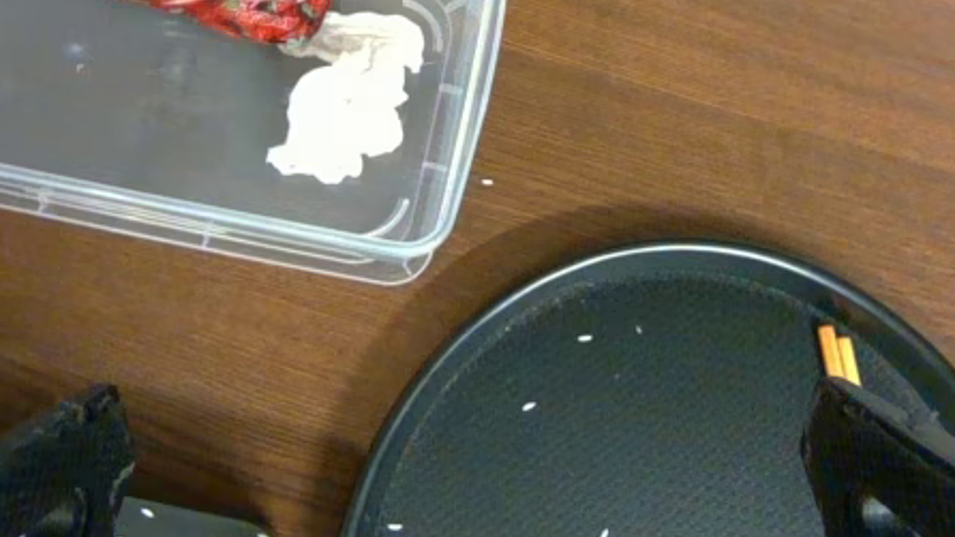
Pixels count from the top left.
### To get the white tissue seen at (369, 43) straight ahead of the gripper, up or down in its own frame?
It's down in the gripper's frame.

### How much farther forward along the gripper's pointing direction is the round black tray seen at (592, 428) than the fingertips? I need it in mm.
About 193 mm.

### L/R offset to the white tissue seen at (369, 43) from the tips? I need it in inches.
Close to 2.2 in left.

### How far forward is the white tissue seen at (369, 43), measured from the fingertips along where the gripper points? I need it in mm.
Close to 294 mm.

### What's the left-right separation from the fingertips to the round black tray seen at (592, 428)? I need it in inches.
Best guess: 2.4 in right.

